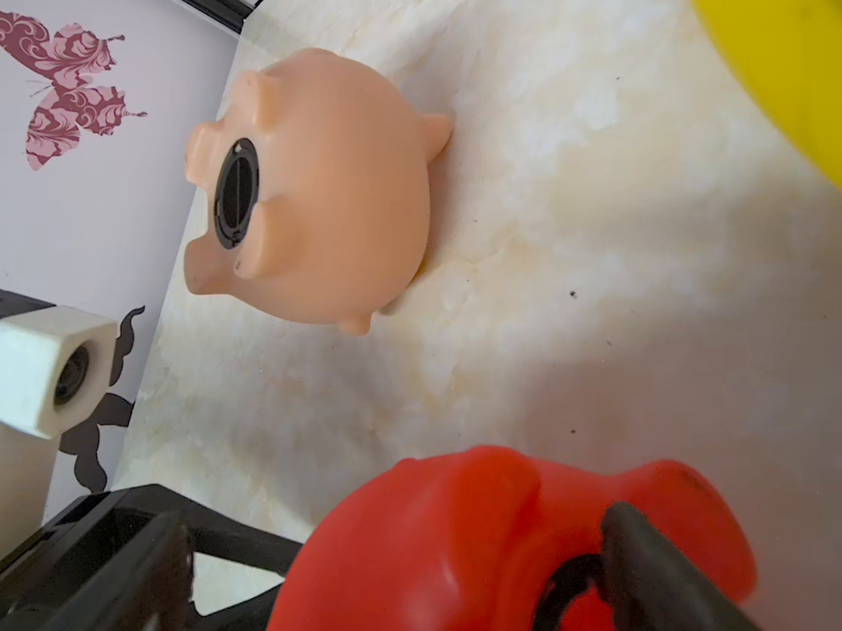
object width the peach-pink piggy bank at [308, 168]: 11.4 cm
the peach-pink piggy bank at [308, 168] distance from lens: 19.3 cm
